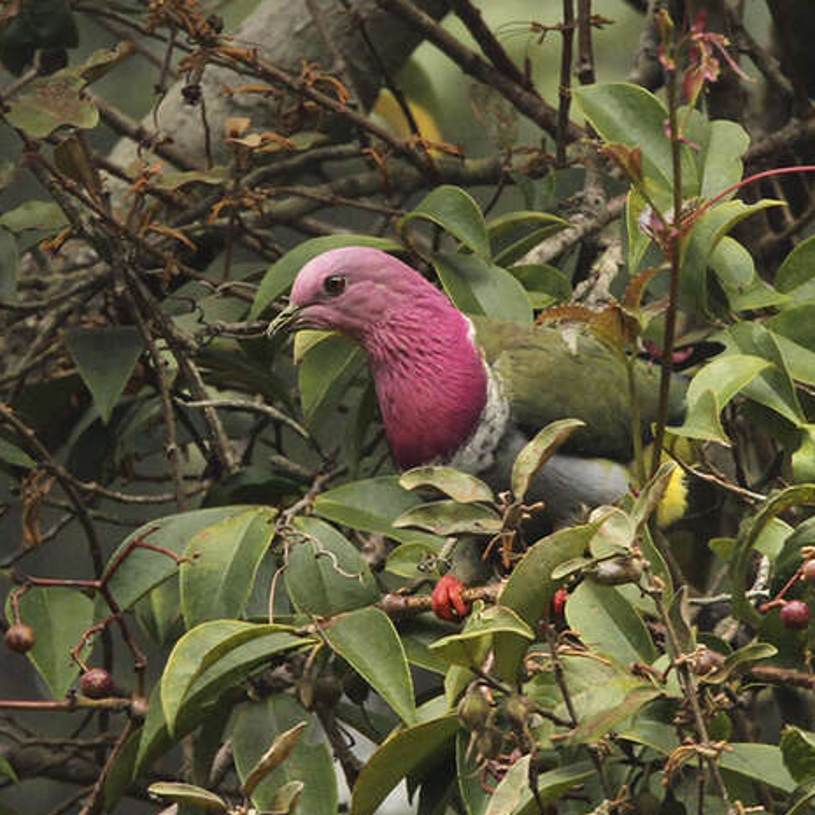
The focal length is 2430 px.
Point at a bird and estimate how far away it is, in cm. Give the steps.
Position in the image: (482, 384)
Edges: (293, 283), (682, 496)
Size in pixels = sqrt((682 - 293)^2 + (496 - 283)^2) = 443 px
Real size: about 16.1 cm
Distance = focal length * real size / size in pixels = 2430 * 16.1 / 443 = 88.3 cm
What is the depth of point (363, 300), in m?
0.867
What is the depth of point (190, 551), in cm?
74.1
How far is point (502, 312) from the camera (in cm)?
85.5
